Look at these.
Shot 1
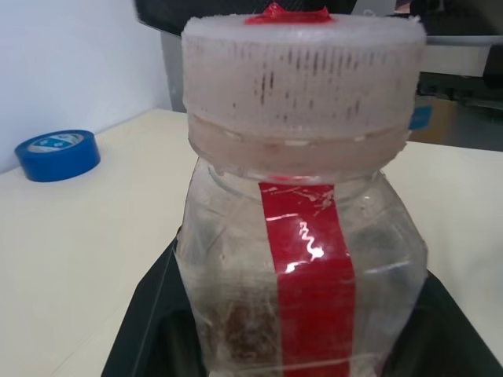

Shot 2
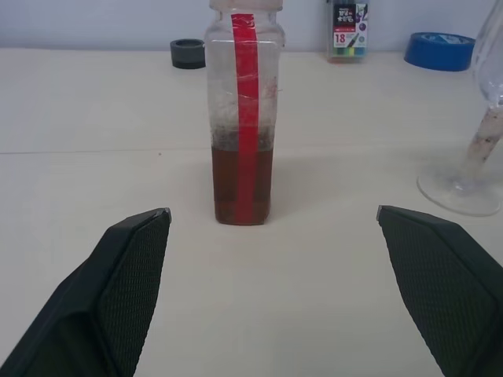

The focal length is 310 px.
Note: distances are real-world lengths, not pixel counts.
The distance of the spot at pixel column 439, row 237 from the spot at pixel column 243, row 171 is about 15 cm.
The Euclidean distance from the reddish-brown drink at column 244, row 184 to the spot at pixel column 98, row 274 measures 16 cm.
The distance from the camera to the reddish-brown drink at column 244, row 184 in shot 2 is 21 cm.
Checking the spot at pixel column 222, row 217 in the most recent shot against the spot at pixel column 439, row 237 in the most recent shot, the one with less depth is the spot at pixel column 439, row 237 in the most recent shot.
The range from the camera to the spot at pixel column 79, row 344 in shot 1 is 24 cm.
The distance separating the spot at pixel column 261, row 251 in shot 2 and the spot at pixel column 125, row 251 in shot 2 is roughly 16 cm.
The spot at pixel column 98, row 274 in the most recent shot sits 6 cm from the camera.
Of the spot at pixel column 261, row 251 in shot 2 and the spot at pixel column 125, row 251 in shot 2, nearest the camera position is the spot at pixel column 125, row 251 in shot 2.
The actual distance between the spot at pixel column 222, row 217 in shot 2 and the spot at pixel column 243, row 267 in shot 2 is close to 4 cm.
